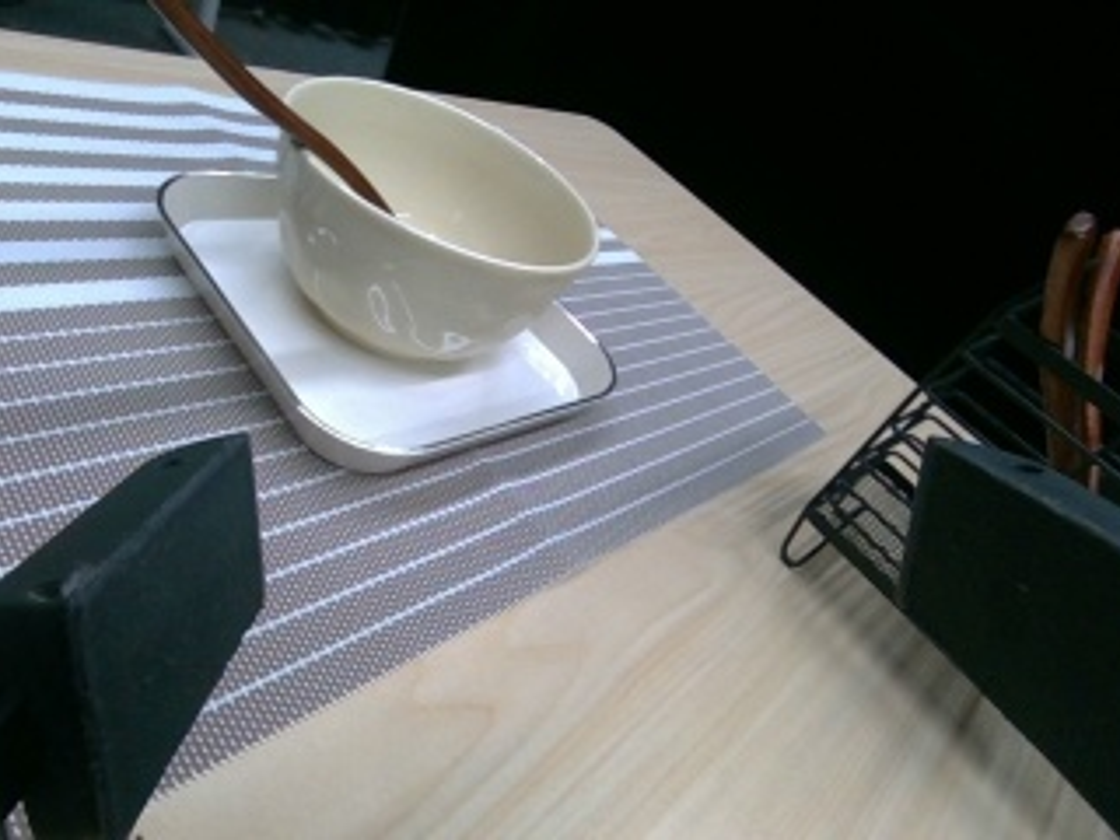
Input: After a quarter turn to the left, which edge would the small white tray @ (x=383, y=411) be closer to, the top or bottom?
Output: Bottom.
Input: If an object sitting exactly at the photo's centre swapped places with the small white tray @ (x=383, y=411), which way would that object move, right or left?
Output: Left.
